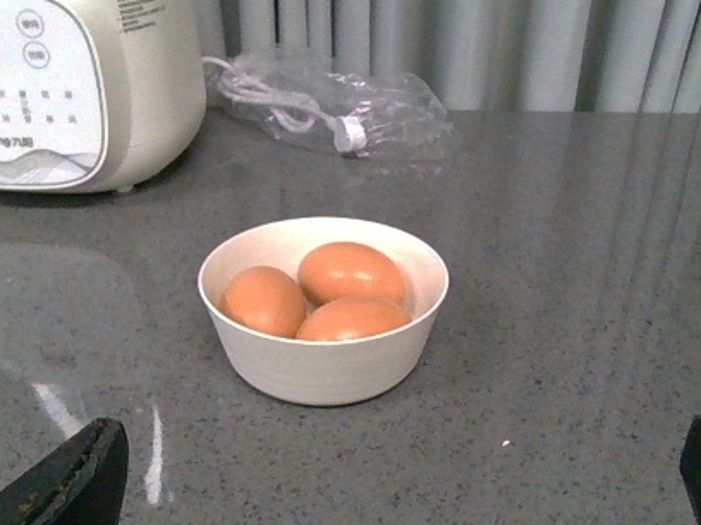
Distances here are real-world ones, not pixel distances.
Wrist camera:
The distance from the spot at pixel 274,452 to the spot at pixel 229,314 is 0.068 meters.
The range from the camera to the spot at pixel 274,452 is 0.288 meters.
Of the spot at pixel 377,184 and the spot at pixel 241,443, the more distant from the viewpoint is the spot at pixel 377,184.
The camera sees the spot at pixel 203,347 at a depth of 0.353 meters.
The distance of the spot at pixel 301,369 from the spot at pixel 203,347 is about 0.083 meters.
Of the spot at pixel 301,369 and the spot at pixel 188,175, the camera is closer to the spot at pixel 301,369.
